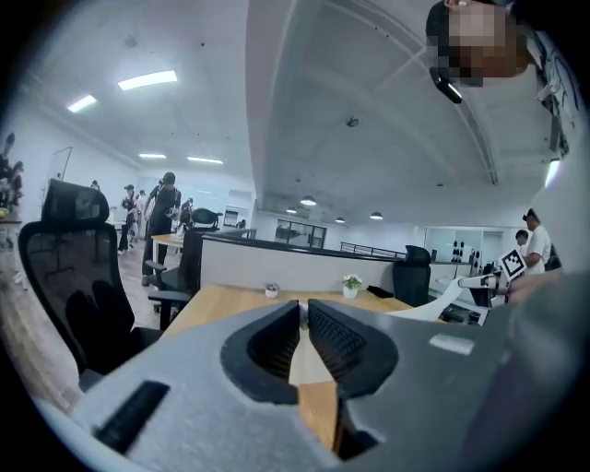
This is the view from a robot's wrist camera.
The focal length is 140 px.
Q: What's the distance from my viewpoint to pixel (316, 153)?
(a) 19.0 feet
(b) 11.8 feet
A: (b) 11.8 feet
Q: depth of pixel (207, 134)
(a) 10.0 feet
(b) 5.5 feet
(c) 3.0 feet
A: (a) 10.0 feet
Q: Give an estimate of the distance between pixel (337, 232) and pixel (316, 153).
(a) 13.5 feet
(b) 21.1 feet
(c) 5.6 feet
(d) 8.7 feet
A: (a) 13.5 feet
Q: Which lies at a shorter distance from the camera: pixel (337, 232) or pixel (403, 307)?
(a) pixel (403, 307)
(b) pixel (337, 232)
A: (a) pixel (403, 307)
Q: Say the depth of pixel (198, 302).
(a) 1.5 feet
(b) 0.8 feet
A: (a) 1.5 feet
